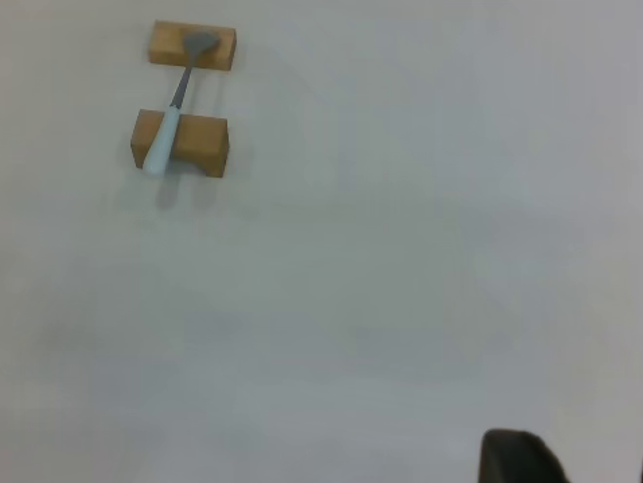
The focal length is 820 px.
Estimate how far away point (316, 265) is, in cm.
53.3
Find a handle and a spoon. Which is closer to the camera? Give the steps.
Handle: pixel (160, 148), depth ~ 54.4 cm
Spoon: pixel (197, 41), depth ~ 61.2 cm
Compare the depths: 54.4 < 61.2
Answer: handle
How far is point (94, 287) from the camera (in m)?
0.528
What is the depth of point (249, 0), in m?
0.651
